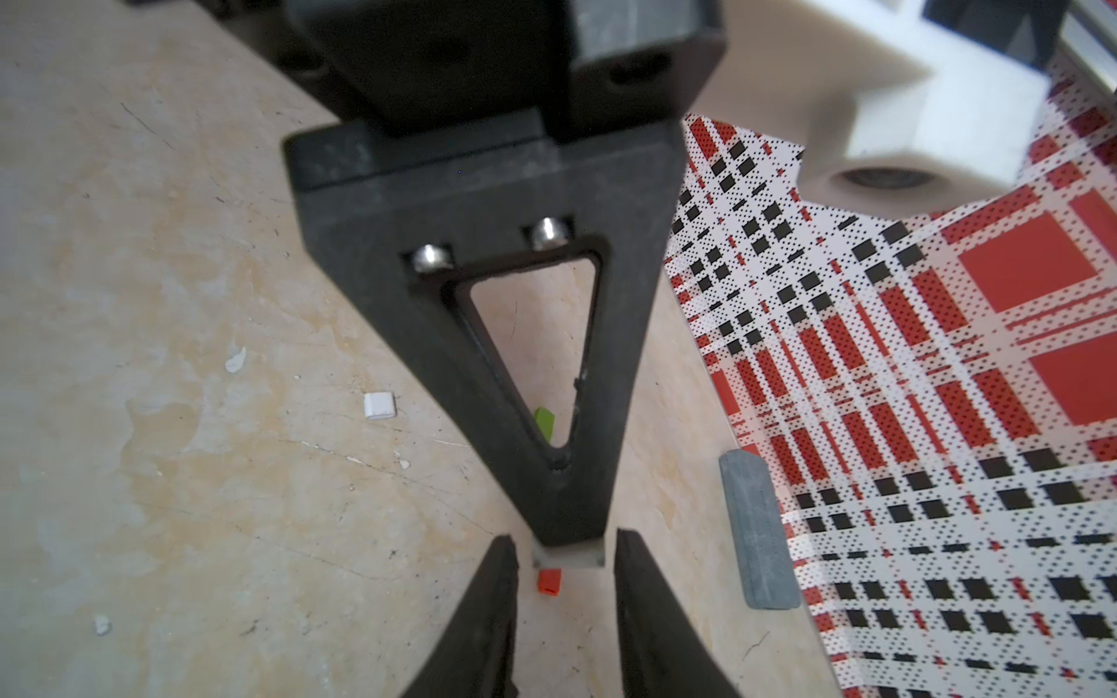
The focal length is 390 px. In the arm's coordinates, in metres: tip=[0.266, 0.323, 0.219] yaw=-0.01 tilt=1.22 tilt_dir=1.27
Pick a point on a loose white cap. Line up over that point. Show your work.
Loose white cap: at (380, 405)
Where the gripper would land: (564, 566)
Gap right in the image ≈ -0.019 m
Gap up in the image ≈ 0.118 m
Image right, in the arm's axes = (cos(yaw), sin(yaw)) = (cos(-0.01), sin(-0.01)) = (1.000, -0.010)
Image up, in the arm's axes = (-sin(yaw), cos(yaw)) = (0.010, 1.000)
Move = gap right × image right + gap up × image up = -0.019 × (1.000, -0.010) + 0.118 × (0.010, 1.000) = (-0.018, 0.118) m
New position = tip + move = (0.266, 0.323) + (-0.018, 0.118) = (0.248, 0.441) m
Length of the move = √((-0.018)² + 0.118²) = 0.119 m
Lined up to begin with (within 0.02 m)? 0.119 ≥ 0.02, so no
